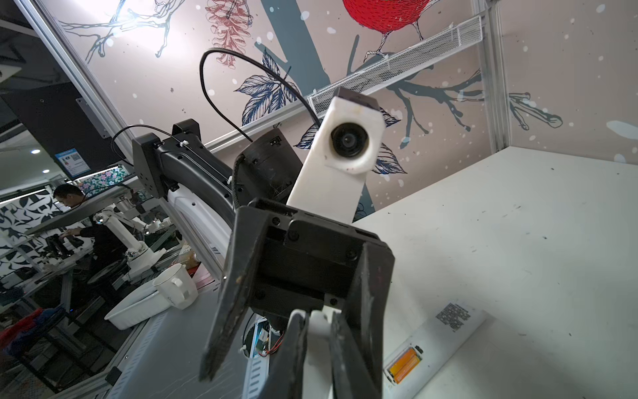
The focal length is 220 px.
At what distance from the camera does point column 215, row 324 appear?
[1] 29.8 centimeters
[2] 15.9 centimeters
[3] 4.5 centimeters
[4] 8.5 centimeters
4
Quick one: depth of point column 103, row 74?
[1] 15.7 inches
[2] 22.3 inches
2
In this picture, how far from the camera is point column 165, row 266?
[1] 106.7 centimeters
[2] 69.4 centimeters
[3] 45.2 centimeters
1
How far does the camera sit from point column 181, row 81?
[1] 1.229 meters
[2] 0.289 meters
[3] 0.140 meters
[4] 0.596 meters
4
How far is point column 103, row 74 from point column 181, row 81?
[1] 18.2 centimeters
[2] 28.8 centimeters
1
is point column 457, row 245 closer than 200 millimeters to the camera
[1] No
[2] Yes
1
